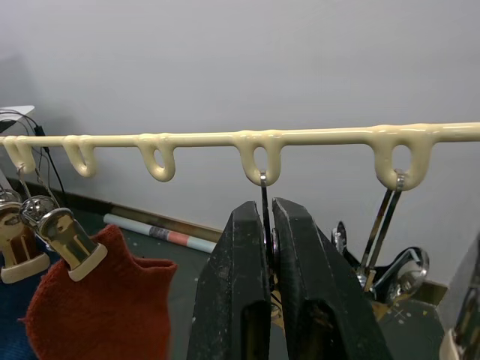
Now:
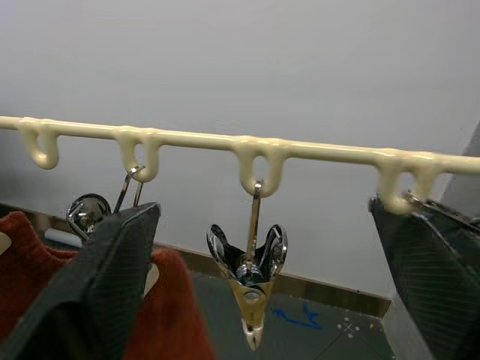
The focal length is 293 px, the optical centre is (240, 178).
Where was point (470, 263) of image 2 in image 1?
on the gripper
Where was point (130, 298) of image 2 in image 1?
on the gripper
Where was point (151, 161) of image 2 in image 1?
moved
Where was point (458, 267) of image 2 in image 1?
on the gripper
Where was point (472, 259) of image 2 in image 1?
on the gripper
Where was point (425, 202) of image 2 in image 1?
on the gripper
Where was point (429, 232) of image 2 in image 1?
on the gripper
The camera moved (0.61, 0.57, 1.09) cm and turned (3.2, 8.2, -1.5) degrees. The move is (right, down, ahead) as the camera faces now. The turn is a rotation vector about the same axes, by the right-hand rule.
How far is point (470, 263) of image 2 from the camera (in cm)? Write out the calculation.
Match in image 1: it moves with the camera, so can't triangulate
Depth ≈ 6.4 cm
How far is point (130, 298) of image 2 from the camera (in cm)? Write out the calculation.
Match in image 1: it moves with the camera, so can't triangulate
Depth ≈ 7.5 cm
